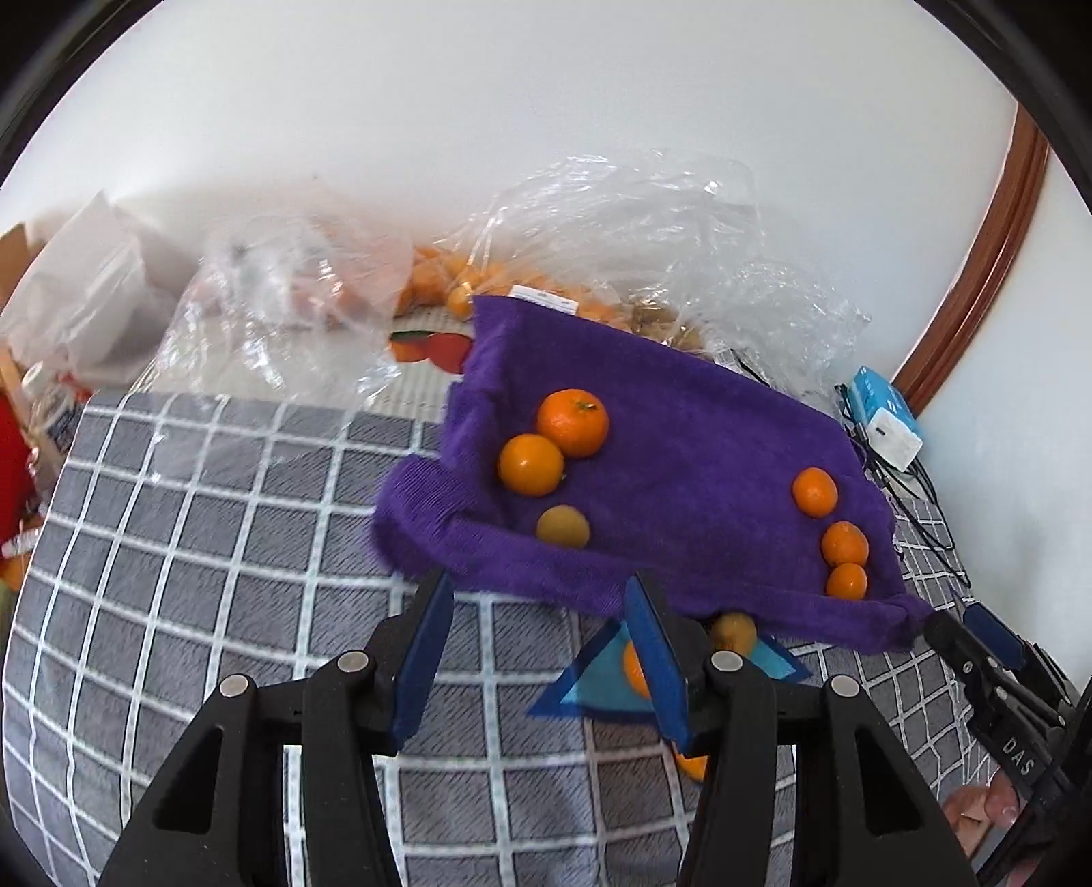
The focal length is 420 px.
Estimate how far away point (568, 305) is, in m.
0.320
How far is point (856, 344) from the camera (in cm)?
46.3
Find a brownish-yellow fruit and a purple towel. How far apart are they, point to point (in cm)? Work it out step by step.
Brownish-yellow fruit: at (562, 526), depth ≈ 19.8 cm
Purple towel: at (683, 437), depth ≈ 29.7 cm
Offset across the image ≈ 10.9 cm
Depth offset = 29.7 - 19.8 = 9.9 cm
Total distance = √(offset across the image² + depth offset²) = √(10.9² + 9.9²) = 14.7 cm
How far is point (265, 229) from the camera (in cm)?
22.3
